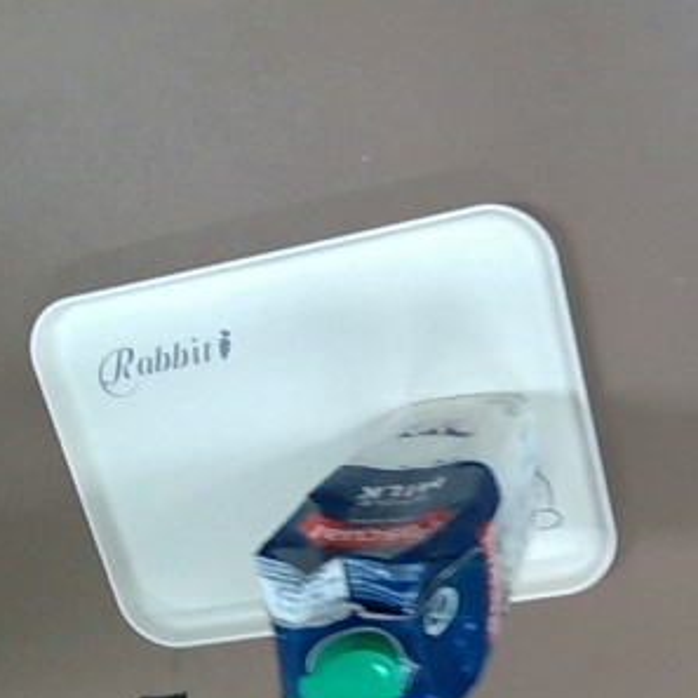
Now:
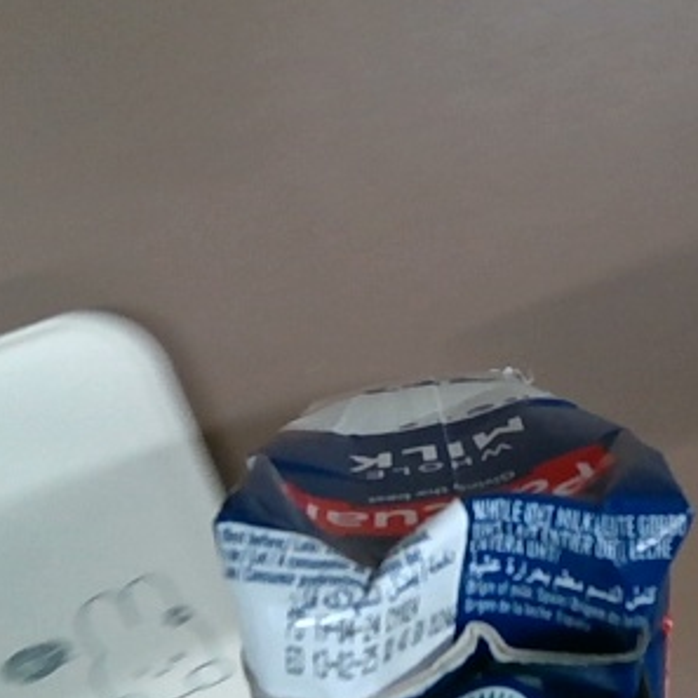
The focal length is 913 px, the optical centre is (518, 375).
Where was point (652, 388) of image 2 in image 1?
out of view
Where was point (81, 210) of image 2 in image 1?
[511, 122]
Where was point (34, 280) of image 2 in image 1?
[466, 174]
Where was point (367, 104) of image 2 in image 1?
out of view
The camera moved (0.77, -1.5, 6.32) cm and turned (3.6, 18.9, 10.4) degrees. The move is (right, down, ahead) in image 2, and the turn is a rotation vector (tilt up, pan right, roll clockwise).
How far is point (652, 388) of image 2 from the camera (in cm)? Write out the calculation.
Same point in image 1: out of view, so can't triangulate
Depth ≈ 44.2 cm
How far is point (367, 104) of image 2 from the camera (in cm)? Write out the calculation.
Same point in image 1: out of view, so can't triangulate
Depth ≈ 38.7 cm
